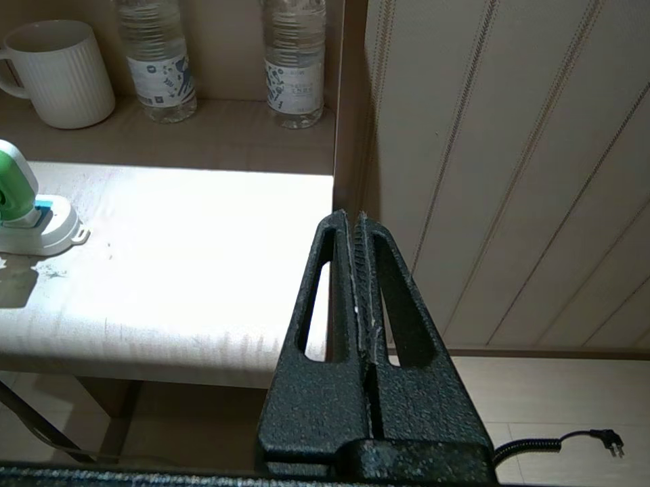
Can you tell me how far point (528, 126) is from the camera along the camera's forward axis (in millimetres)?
605

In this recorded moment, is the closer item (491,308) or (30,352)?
(30,352)

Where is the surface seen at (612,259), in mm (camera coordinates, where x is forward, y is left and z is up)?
(790, -515, -29)

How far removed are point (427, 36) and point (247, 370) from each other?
42.3 centimetres

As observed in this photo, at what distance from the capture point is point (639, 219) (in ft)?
2.347

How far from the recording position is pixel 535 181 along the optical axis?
68.3 cm

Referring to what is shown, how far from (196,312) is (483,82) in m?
0.452

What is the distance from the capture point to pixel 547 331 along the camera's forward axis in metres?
0.983

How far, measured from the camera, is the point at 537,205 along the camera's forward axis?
71.7 cm

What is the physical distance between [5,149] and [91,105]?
209 millimetres

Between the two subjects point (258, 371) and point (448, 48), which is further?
point (448, 48)

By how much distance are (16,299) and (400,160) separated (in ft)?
1.663

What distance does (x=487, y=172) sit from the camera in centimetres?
66.9

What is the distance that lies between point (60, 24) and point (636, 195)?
0.831 metres

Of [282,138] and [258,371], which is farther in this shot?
[282,138]

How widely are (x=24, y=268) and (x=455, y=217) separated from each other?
619 mm

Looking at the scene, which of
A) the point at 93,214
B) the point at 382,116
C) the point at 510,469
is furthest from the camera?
the point at 510,469

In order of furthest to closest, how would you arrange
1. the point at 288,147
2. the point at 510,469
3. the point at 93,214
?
the point at 510,469 > the point at 288,147 > the point at 93,214

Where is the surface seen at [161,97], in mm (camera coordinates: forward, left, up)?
(505, 193, 172)

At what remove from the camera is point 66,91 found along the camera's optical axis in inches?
19.15

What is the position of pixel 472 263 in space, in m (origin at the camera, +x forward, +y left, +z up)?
(0.837, -0.279, -0.038)

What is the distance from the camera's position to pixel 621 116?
1.926ft

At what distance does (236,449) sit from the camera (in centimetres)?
97.3
